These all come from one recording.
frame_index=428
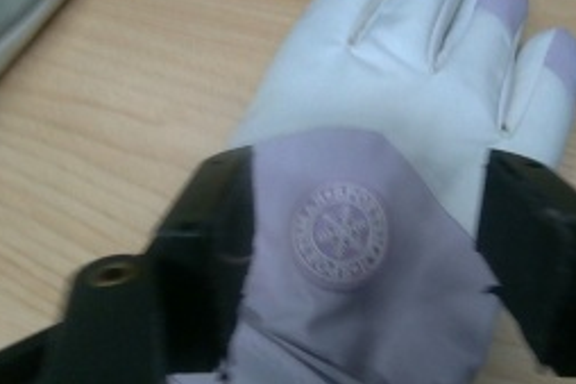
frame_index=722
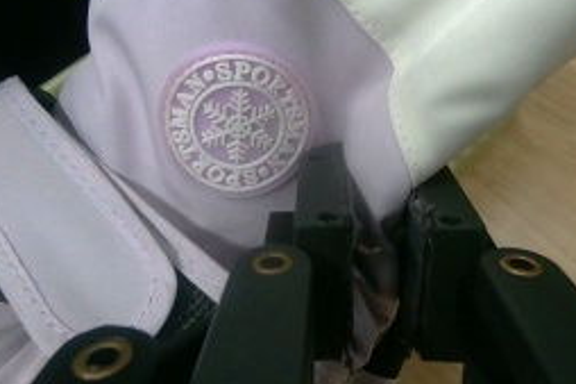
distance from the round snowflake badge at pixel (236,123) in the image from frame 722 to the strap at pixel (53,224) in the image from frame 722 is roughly 0.04 meters
